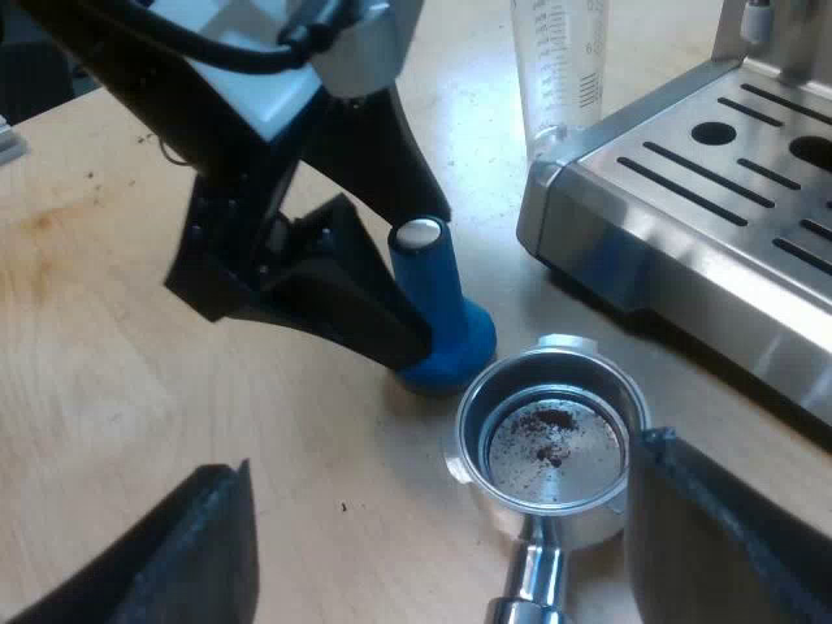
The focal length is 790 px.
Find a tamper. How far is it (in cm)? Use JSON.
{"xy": [429, 293], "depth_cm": 31.4}
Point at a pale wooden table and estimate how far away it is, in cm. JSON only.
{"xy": [117, 351], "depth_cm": 39.2}
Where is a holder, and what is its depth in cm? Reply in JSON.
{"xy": [568, 347], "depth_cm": 25.9}
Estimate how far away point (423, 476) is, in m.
0.314
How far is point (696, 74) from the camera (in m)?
0.390
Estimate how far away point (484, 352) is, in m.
0.339
